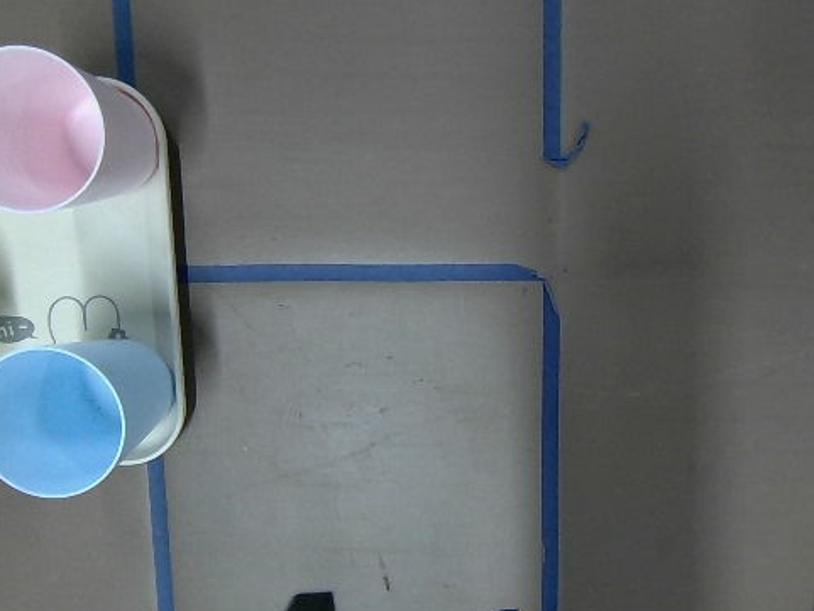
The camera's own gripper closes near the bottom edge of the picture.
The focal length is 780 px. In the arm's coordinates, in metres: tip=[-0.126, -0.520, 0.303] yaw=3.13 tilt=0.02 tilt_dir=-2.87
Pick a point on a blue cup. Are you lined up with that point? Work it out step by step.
Blue cup: pixel (53, 420)
Spot straight below the gripper: (538, 364)
Offset right in the image ≈ -0.271 m
Offset up in the image ≈ -0.019 m
Image right, in the arm's axes = (cos(yaw), sin(yaw)) = (cos(3.13), sin(3.13)) = (-1.000, 0.012)
Image up, in the arm's axes = (-sin(yaw), cos(yaw)) = (-0.012, -1.000)
Move = offset right × image right + offset up × image up = -0.271 × (-1.000, 0.012) + (-0.019) × (-0.012, -1.000) = (0.271, 0.016) m
New position = tip + move = (-0.126, -0.520) + (0.271, 0.016) = (0.145, -0.504) m
Distance to move = √(0.271² + 0.016²) = 0.271 m
Lined up (within 0.02 m)? 0.271 ≥ 0.02, so no
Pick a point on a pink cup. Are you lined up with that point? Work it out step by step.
Pink cup: pixel (36, 126)
Spot straight below the gripper: (538, 364)
Offset right in the image ≈ -0.269 m
Offset up in the image ≈ 0.143 m
Image right, in the arm's axes = (cos(yaw), sin(yaw)) = (cos(3.13), sin(3.13)) = (-1.000, 0.012)
Image up, in the arm's axes = (-sin(yaw), cos(yaw)) = (-0.012, -1.000)
Move = offset right × image right + offset up × image up = -0.269 × (-1.000, 0.012) + 0.143 × (-0.012, -1.000) = (0.267, -0.146) m
New position = tip + move = (-0.126, -0.520) + (0.267, -0.146) = (0.141, -0.666) m
Distance to move = √(0.267² + (-0.146)²) = 0.304 m
Lined up (within 0.02 m)? 0.304 ≥ 0.02, so no
